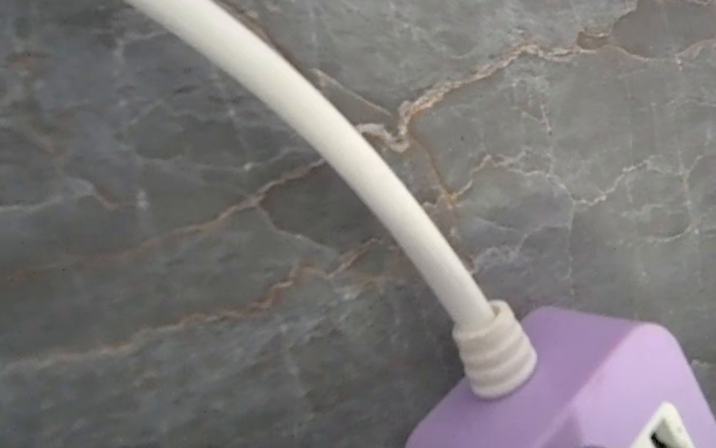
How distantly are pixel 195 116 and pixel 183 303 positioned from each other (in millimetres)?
28

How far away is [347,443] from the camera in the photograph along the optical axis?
118mm

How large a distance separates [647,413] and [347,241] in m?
0.061

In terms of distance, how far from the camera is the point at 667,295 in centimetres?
14.8

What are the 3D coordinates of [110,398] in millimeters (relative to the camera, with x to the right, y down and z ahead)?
(-35, 23, 105)

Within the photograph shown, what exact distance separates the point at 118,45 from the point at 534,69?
3.29 inches

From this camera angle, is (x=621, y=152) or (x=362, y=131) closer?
(x=362, y=131)

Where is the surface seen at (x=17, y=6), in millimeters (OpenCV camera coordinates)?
(-49, -31, 101)

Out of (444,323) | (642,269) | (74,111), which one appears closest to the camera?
(74,111)

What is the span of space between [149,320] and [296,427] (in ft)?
0.098

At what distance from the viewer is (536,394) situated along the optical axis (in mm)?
104

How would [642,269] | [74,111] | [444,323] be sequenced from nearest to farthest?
[74,111] < [444,323] < [642,269]

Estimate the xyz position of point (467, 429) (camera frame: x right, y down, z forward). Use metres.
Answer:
(0.019, 0.032, 0.106)

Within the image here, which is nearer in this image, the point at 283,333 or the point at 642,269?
the point at 283,333

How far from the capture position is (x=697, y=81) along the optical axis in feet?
0.511

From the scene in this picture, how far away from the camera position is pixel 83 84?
0.339 ft

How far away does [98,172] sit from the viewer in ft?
0.342

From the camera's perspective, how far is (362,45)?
120 millimetres

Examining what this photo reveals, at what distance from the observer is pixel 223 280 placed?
0.110 metres

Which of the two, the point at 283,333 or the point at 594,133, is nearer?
the point at 283,333

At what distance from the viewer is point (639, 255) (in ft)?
0.476

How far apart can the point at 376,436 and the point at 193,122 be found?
62 mm

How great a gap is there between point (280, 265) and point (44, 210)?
0.035 m
